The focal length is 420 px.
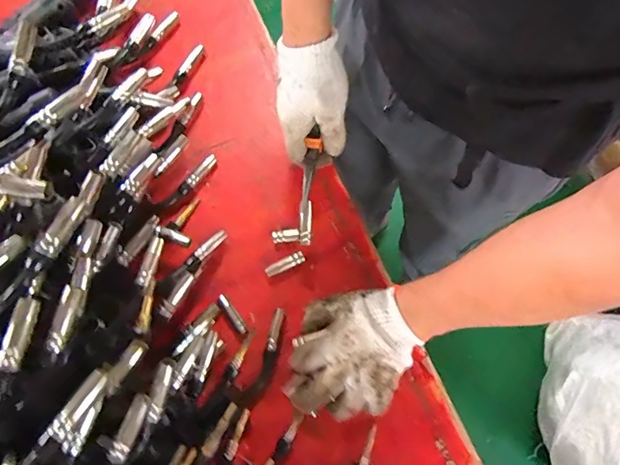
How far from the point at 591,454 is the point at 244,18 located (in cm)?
107.8

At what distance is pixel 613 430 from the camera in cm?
86.4

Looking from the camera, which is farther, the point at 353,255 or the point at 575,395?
the point at 575,395

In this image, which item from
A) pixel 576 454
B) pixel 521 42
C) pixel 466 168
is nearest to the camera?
pixel 521 42

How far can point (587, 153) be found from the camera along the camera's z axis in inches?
16.66

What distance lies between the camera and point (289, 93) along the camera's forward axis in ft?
1.48

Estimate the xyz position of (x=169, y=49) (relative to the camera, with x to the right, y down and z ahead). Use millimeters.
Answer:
(-206, -270, 620)

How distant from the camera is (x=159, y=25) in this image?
0.62m

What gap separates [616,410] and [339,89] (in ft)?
3.03

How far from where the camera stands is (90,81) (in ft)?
1.45

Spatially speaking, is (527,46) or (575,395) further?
(575,395)

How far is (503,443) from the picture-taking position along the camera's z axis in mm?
1204

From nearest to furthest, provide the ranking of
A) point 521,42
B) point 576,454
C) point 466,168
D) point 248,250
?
point 521,42 < point 466,168 < point 248,250 < point 576,454

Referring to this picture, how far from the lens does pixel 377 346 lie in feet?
1.51

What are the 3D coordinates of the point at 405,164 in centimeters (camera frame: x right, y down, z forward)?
(14.5, -10.4, 64.2)

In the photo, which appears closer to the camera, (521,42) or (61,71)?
(521,42)

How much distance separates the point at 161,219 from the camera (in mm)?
554

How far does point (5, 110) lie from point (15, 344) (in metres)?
0.28

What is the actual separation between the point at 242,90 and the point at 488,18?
15.73 inches

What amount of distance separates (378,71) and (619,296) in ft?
1.23

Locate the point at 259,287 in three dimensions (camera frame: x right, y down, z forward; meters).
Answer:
(-0.065, 0.072, 0.548)

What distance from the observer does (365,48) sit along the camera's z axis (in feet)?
1.77

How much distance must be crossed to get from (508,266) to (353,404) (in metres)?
0.23
